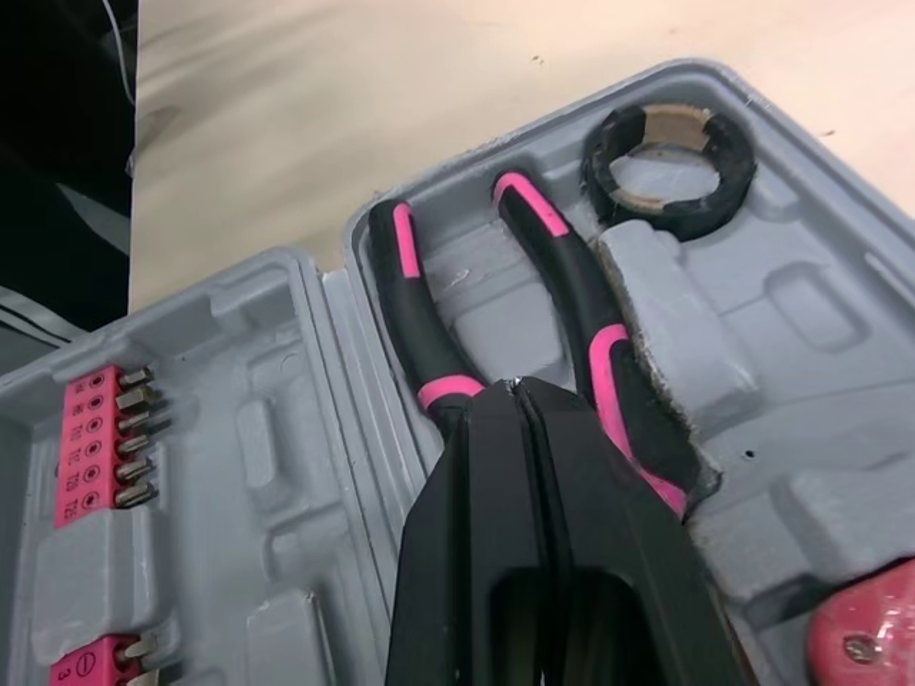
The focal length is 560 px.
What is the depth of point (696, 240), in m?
0.147
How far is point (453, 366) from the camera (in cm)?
13.2
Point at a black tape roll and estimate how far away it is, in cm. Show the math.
Location: (704, 132)
Endpoints: (585, 152), (747, 186)
Apparent size = √((747 − 585)² + (186 − 152)²) = 166 px
Real size ≈ 4.4 cm
Distance from the camera = focal length × real size ÷ apparent size = 560 × 4.4 ÷ 166 = 14.8 cm
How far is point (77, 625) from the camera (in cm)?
12.5
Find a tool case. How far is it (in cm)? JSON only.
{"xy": [296, 450], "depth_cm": 14.8}
